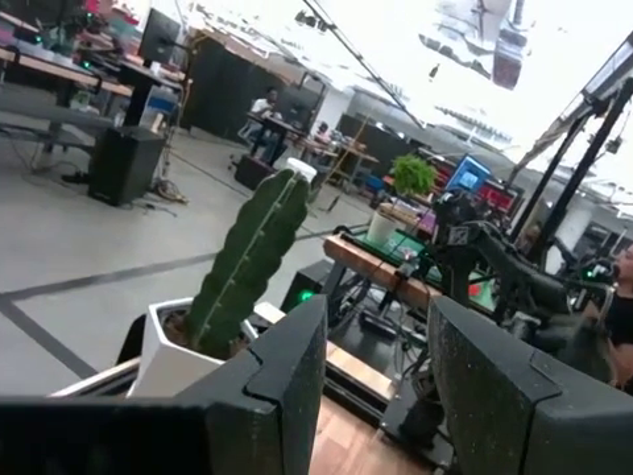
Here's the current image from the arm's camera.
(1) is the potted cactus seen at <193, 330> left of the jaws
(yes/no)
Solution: Yes
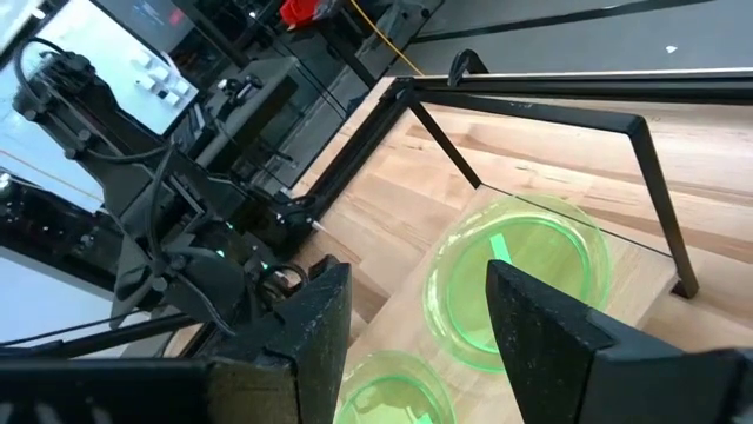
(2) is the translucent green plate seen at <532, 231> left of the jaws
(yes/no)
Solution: No
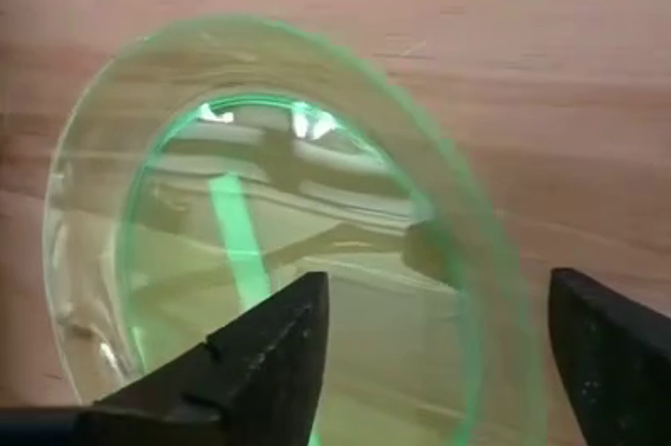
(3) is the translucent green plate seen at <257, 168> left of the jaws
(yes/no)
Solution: Yes
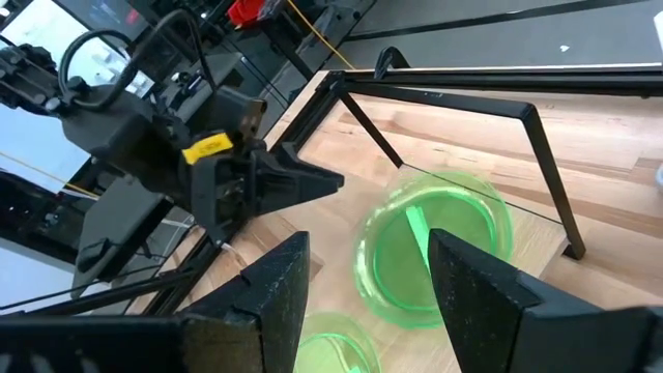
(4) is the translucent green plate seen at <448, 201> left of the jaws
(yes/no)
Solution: No
